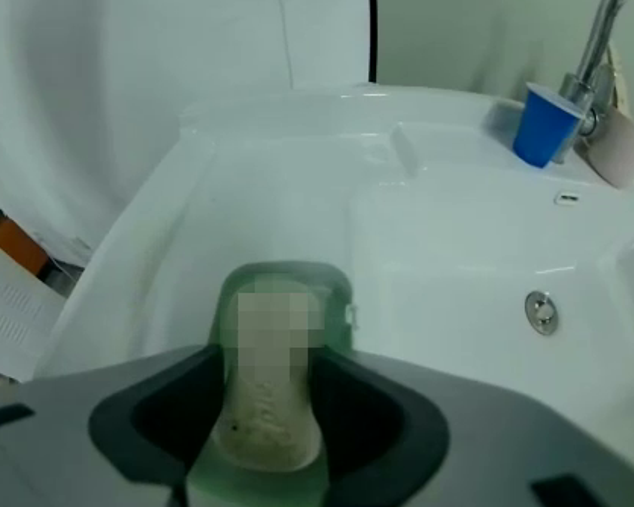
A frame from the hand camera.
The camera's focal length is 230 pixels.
Between the surface at 170,377 and the surface at 417,160, the one that comes first in depth is the surface at 170,377.
The distance from the camera to the surface at 70,179 comes out to 362 mm.
Of the surface at 226,383 and the surface at 301,88, the shallower in depth is the surface at 226,383.
Seen from the camera, the surface at 187,50 lies at a depth of 195 mm.
The scene depth at the surface at 275,23 is 183 mm.
